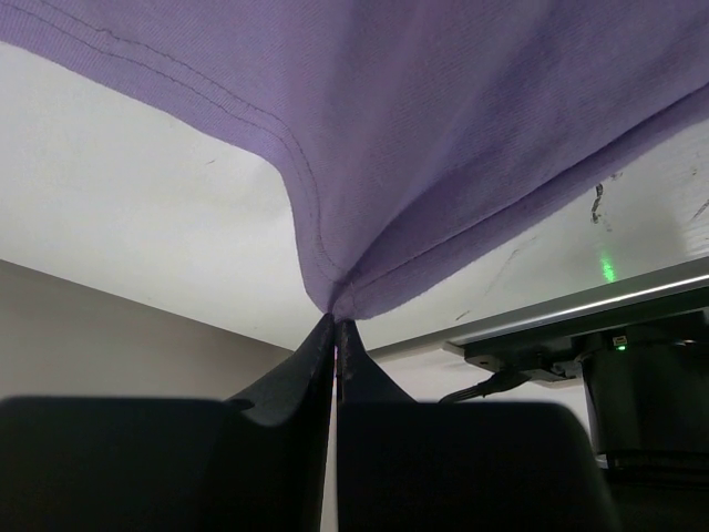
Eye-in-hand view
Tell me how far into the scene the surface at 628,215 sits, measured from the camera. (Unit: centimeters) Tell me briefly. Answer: From the lens, the surface at 628,215 is about 15.7cm away.
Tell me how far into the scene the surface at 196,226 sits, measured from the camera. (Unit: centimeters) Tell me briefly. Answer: From the lens, the surface at 196,226 is about 19.8cm away.
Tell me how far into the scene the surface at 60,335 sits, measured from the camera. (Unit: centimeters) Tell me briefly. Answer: From the lens, the surface at 60,335 is about 31.7cm away.
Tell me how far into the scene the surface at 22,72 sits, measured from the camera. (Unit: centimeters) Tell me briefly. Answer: From the lens, the surface at 22,72 is about 12.9cm away.
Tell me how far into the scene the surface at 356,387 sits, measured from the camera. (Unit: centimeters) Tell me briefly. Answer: From the lens, the surface at 356,387 is about 8.4cm away.
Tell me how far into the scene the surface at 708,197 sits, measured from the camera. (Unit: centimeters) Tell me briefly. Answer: From the lens, the surface at 708,197 is about 14.4cm away.
